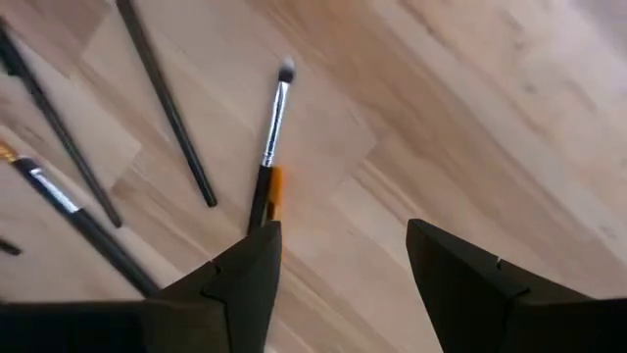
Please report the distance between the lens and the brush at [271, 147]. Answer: 15.6 cm
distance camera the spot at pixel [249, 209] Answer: 16.5 cm
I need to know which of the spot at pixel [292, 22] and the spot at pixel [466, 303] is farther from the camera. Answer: the spot at pixel [292, 22]
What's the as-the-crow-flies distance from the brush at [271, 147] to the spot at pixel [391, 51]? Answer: 7.1 cm
